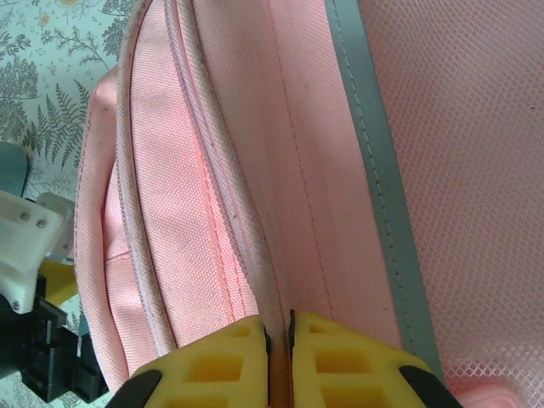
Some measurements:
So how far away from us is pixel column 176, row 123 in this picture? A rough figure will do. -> It's about 11 cm away.
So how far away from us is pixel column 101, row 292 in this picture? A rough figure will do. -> It's about 14 cm away.
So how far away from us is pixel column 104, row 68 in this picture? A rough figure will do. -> It's about 35 cm away.
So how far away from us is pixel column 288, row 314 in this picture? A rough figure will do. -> It's about 8 cm away.
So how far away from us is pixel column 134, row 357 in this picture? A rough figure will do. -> It's about 13 cm away.
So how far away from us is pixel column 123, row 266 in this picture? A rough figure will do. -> It's about 13 cm away.
